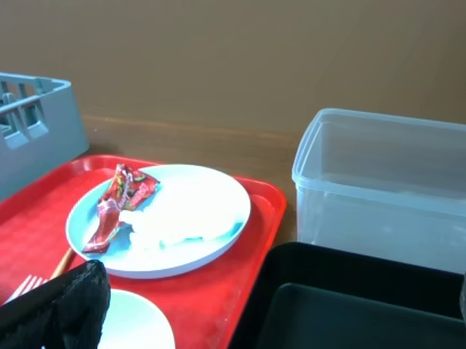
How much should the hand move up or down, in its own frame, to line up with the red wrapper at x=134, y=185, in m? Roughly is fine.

down 0.15 m

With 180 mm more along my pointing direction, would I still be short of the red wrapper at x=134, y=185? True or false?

true

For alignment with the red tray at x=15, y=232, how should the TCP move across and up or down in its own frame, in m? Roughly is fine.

left 0.28 m; down 0.17 m

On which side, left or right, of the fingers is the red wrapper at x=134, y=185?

left

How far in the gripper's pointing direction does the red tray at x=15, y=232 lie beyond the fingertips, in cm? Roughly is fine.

23 cm

